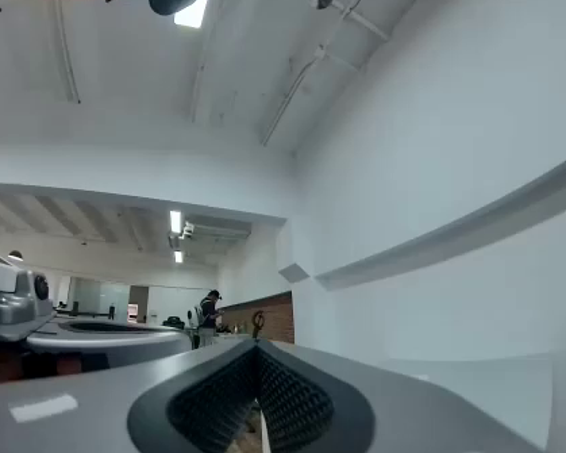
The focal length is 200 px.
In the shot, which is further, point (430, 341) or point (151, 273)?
point (151, 273)

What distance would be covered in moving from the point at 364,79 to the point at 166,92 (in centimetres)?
209.5

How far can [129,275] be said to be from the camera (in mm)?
5452

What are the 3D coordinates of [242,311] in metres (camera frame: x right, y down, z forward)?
(-1.021, 2.173, 4.864)

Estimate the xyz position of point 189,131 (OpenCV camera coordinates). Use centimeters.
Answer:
(-110.2, -115.9, 221.5)

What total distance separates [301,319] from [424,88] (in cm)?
226.4

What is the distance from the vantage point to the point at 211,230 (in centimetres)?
434.9

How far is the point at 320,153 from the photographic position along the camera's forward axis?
218.3 cm

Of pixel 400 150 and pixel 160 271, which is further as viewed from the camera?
pixel 160 271

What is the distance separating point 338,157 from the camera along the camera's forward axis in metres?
1.887

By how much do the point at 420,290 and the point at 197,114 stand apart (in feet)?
8.884

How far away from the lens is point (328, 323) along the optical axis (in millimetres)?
1889

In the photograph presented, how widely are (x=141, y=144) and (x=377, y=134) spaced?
233.1 centimetres

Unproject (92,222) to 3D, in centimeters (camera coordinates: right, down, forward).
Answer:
(-529.7, -20.7, 437.0)

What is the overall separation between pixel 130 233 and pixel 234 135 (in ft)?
16.624

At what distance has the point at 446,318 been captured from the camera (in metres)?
0.972

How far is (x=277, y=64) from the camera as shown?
1.780 m

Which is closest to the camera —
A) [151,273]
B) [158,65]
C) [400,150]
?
[400,150]

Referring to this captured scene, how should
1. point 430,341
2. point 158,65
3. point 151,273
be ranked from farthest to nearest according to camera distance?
point 151,273 → point 158,65 → point 430,341

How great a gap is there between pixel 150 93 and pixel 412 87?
8.490 feet

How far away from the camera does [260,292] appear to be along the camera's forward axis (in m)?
3.594

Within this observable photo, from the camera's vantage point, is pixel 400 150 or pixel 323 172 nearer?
pixel 400 150

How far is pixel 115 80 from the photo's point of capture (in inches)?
63.32
